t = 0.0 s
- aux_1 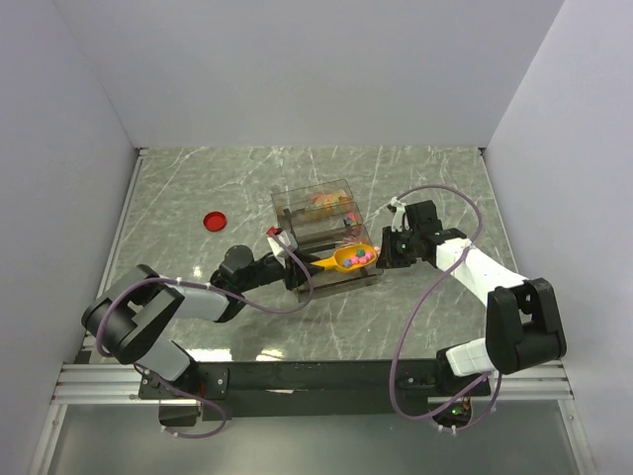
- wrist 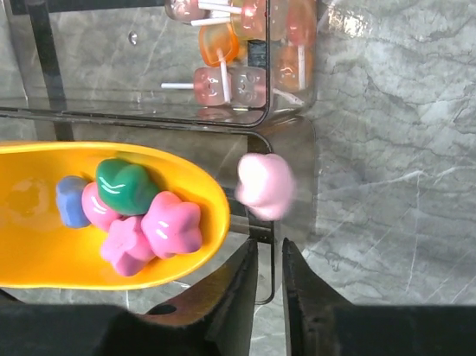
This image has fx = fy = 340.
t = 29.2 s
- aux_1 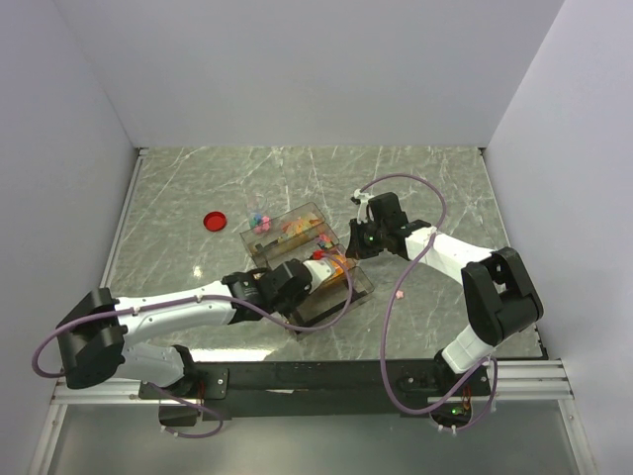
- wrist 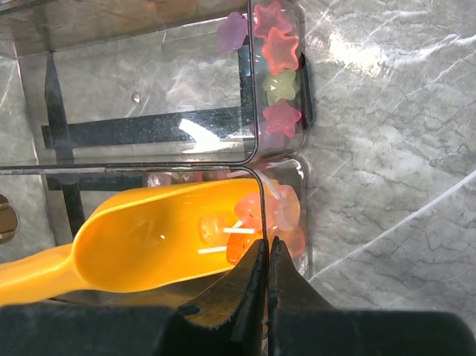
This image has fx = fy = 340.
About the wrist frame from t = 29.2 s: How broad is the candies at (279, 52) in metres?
0.016 m
